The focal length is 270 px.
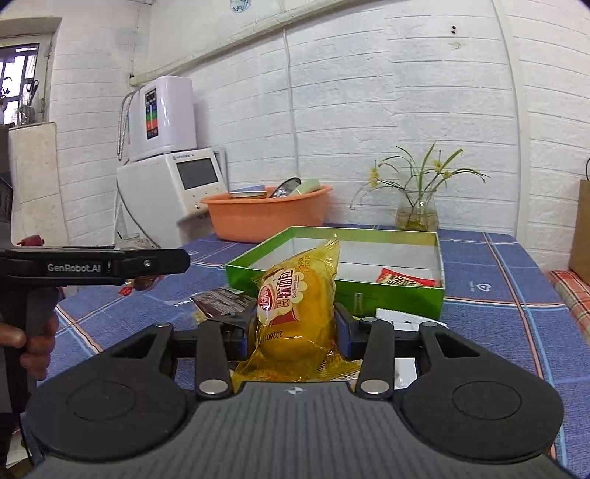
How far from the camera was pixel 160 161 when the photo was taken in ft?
2.579

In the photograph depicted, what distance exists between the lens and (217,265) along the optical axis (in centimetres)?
55.9

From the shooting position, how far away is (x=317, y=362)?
0.347ft

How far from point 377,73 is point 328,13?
267mm

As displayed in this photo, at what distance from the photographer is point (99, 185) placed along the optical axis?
36.91 inches

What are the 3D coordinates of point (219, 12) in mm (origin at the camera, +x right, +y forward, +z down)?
(-304, 774, -894)

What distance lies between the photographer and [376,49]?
0.609 metres

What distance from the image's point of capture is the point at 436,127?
2.000 ft

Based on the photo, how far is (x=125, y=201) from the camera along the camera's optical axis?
95.8 centimetres

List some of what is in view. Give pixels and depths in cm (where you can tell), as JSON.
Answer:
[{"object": "yellow soft-bread packet", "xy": [295, 306], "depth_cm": 11.5}, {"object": "green box", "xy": [390, 294], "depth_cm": 27.3}, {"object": "white wrapper", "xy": [396, 316]}, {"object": "dark snack packet", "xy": [221, 300]}]

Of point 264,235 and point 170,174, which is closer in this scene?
point 264,235

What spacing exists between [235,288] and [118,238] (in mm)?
969

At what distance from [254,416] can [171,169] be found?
862mm

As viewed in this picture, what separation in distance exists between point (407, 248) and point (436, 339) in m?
0.405

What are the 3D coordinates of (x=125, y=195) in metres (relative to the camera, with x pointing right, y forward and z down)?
(-0.697, 0.949, -0.177)

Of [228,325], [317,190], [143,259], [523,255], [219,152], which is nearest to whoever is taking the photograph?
[228,325]

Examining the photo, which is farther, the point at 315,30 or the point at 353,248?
the point at 315,30

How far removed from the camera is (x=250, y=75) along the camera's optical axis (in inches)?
31.90
